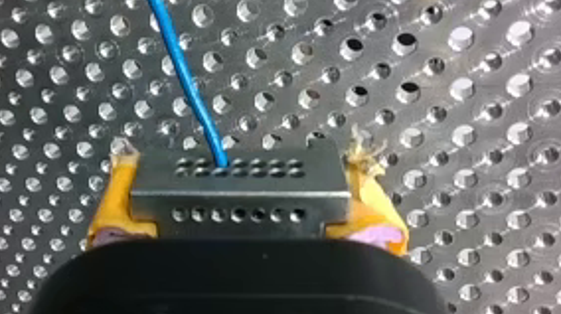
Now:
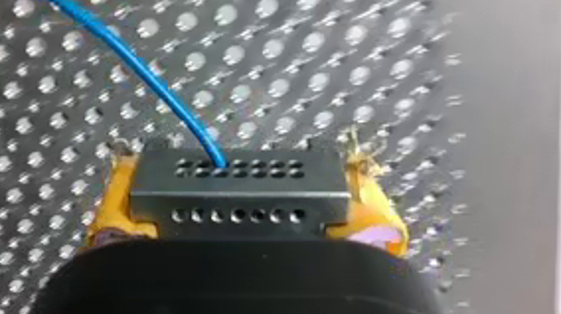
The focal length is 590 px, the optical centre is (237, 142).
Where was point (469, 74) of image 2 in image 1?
out of view
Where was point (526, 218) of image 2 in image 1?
out of view
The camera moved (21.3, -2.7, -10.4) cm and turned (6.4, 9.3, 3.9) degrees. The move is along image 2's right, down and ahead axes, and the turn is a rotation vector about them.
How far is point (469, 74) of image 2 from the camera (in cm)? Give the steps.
Same point in image 1: out of view, so can't triangulate
Depth by eye ≈ 28.4 cm
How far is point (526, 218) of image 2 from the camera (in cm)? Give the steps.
Same point in image 1: out of view, so can't triangulate
Depth by eye ≈ 31.0 cm
